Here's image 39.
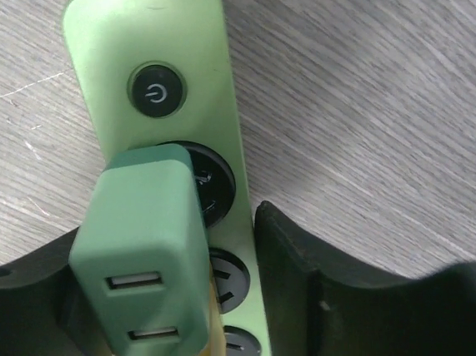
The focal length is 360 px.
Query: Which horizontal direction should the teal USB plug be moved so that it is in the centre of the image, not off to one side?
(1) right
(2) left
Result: 1
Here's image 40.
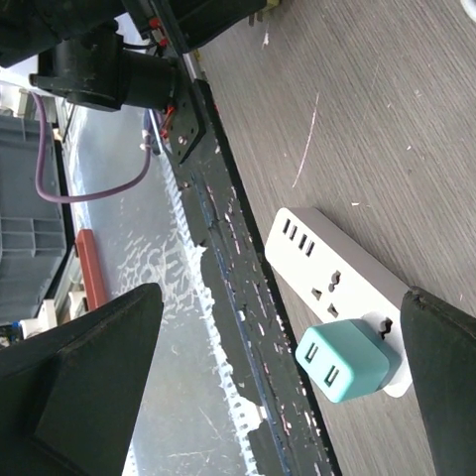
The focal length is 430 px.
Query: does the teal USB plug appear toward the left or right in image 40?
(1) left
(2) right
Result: 2
